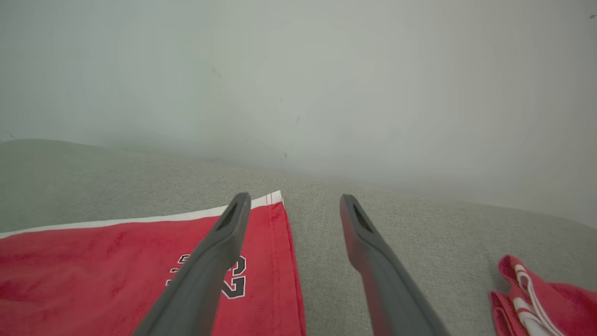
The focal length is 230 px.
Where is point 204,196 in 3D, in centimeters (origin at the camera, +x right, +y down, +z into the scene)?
(-11.4, 3.4, 28.5)

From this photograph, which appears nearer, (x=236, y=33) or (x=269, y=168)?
(x=236, y=33)

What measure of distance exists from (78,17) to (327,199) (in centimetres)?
58.4

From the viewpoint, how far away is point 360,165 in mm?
483

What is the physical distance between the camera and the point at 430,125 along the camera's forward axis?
1.291 feet

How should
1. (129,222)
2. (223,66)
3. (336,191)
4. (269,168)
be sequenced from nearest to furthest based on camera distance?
(129,222), (336,191), (223,66), (269,168)

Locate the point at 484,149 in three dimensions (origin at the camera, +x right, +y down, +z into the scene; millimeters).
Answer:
(326, -34, 394)

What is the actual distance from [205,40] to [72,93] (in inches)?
17.47

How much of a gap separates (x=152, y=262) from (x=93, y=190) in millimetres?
182

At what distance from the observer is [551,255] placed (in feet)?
0.796

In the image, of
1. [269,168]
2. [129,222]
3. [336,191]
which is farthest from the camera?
[269,168]

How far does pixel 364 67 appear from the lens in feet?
1.186

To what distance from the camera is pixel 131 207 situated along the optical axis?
0.268m

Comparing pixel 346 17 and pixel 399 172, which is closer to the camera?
pixel 346 17

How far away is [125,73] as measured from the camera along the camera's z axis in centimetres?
47.7

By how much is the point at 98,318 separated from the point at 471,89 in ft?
1.638

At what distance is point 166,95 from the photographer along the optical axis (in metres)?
0.489

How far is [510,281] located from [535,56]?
0.304 metres

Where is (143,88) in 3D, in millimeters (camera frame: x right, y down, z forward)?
(-333, -173, 492)

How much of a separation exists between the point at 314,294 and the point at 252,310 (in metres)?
0.053

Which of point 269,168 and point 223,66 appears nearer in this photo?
point 223,66

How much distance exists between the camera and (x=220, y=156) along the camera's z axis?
0.567m

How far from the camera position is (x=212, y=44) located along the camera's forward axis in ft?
1.294
